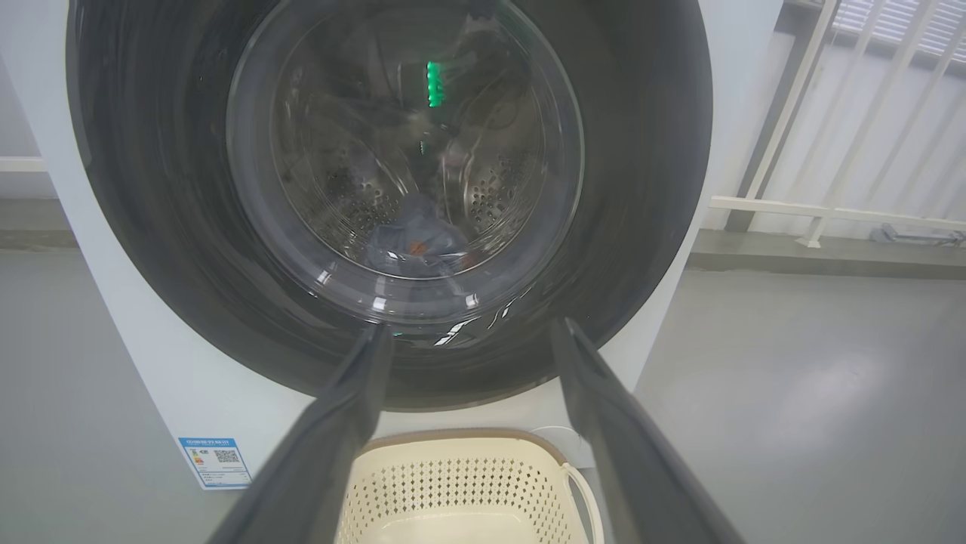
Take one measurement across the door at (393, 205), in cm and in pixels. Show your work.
Actual size ≈ 46.6 cm
Endpoints: (99, 205), (696, 205)
Apparent size = 696 - 99 = 597 px
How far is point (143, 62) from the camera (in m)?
0.248
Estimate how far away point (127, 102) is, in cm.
24.6
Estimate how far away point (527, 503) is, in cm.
50.2
